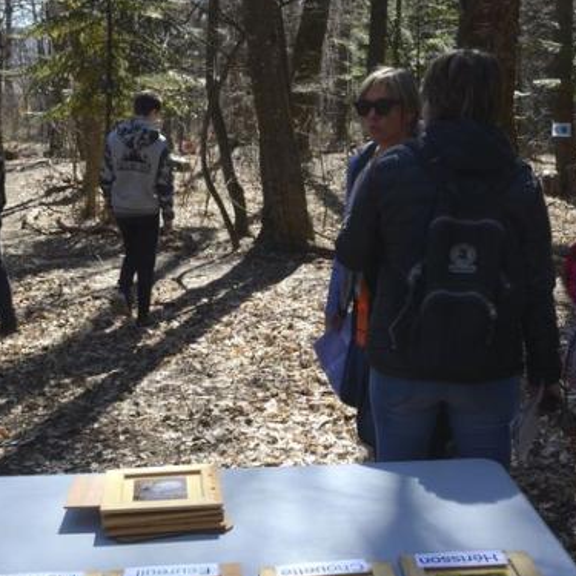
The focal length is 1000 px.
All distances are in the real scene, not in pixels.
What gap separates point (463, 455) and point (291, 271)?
7.29 metres

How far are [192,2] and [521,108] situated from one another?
10129 millimetres

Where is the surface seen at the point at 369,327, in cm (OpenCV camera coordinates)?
(27, 13, 327)

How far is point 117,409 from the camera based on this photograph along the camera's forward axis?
21.9 feet

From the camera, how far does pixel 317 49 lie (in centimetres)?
1734

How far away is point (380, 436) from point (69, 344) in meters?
5.28

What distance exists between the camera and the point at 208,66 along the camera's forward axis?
11.2 m

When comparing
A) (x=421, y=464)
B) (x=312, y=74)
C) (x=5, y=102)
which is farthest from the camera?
(x=5, y=102)

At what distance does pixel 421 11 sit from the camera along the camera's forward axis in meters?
17.7

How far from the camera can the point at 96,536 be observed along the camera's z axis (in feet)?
8.43

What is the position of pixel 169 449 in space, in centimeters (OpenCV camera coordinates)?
(-69, 95, 597)

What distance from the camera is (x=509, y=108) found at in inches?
303

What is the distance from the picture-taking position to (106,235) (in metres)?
13.7

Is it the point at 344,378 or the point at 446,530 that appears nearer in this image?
the point at 446,530

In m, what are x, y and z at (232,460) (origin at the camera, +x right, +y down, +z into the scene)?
(-0.31, 0.97, 5.75)

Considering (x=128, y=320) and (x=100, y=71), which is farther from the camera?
(x=100, y=71)

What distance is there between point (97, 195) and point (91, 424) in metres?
9.17

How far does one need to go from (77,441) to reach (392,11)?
13939mm

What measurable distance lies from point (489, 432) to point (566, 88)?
14.5m

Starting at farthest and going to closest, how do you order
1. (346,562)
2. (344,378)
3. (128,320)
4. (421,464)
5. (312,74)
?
1. (312,74)
2. (128,320)
3. (344,378)
4. (421,464)
5. (346,562)

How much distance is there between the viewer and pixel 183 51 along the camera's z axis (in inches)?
579

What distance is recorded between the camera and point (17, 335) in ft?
28.0

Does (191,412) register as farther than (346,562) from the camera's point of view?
Yes
